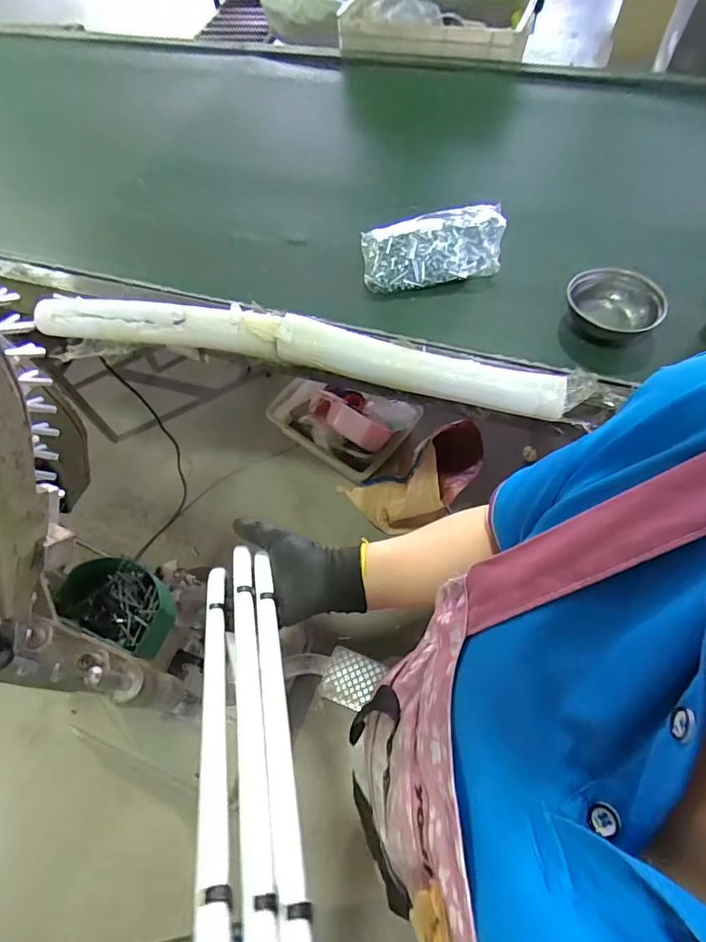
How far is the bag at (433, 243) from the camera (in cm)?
90.8
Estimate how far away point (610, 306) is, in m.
0.765
